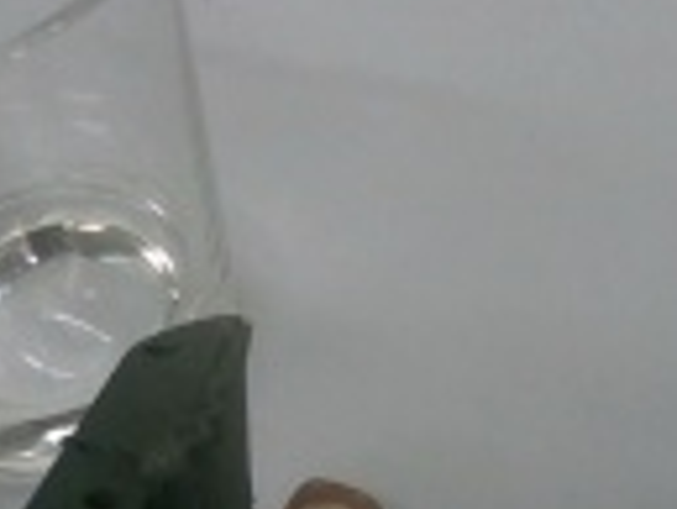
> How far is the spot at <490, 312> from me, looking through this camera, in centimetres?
21 cm
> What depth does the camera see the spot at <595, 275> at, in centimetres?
21 cm
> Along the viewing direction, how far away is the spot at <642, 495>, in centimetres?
18 cm
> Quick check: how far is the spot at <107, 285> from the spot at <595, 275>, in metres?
0.09 m
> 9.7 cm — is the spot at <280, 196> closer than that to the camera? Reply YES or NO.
NO
